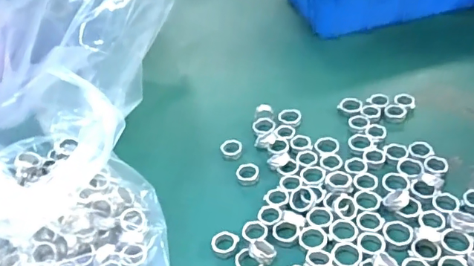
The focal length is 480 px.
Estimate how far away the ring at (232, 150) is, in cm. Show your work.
Edge pixels: (219, 149), (242, 149)
True span ~ 2.2 cm
Span in the image = 242 - 219 = 23 px
Depth = focal length * true span / span in the image = 480 * 2.2 / 23 = 45.9 cm
